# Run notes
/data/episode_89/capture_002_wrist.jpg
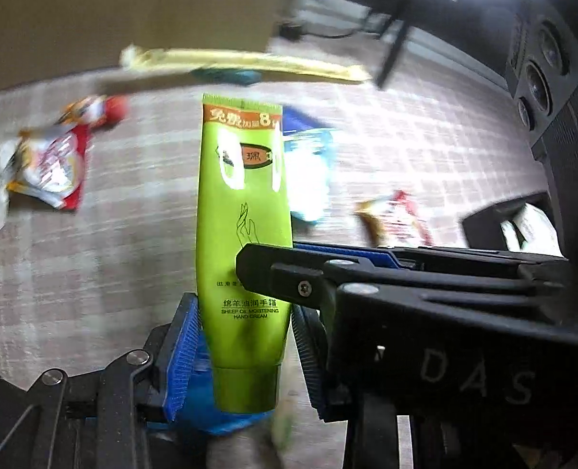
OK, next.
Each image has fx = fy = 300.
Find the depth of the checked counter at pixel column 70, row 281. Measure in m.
0.154 m
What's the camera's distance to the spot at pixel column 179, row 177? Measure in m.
0.208 m
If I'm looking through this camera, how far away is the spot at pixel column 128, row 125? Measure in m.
0.204 m
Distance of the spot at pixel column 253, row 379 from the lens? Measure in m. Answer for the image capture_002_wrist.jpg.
0.113 m
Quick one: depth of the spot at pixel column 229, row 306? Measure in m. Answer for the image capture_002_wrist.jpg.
0.113 m
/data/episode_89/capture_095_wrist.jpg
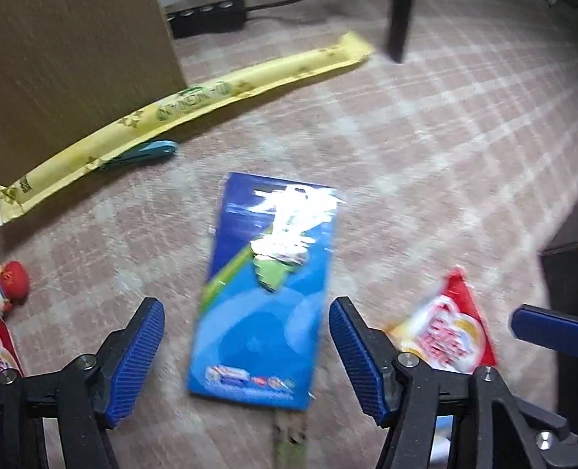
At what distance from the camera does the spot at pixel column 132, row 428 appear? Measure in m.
0.124 m
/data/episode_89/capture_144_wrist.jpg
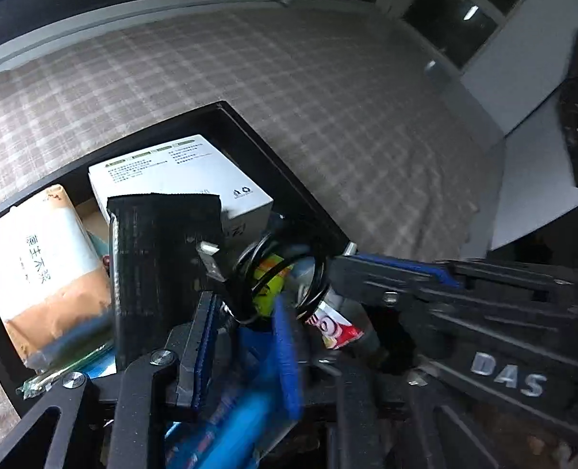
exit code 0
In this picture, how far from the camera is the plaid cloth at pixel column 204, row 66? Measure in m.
0.405 m
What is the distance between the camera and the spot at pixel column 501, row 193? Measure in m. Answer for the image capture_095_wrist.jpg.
0.179 m
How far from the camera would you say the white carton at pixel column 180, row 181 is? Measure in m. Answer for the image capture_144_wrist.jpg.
0.214 m
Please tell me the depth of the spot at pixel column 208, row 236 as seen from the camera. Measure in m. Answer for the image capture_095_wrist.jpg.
0.151 m
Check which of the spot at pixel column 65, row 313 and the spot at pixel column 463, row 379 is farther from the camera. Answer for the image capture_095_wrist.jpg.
the spot at pixel column 65, row 313
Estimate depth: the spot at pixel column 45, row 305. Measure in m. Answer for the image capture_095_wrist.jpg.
0.133 m
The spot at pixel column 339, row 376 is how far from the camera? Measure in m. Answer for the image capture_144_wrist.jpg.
0.071 m
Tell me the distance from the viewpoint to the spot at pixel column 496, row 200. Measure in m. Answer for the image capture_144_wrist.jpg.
0.645 m
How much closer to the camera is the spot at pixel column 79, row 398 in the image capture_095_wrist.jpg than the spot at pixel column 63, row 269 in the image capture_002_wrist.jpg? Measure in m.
0.104 m
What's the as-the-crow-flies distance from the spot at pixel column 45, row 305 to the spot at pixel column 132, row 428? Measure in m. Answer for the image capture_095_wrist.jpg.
0.092 m
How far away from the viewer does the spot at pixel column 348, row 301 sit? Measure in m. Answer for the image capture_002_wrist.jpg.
0.064 m
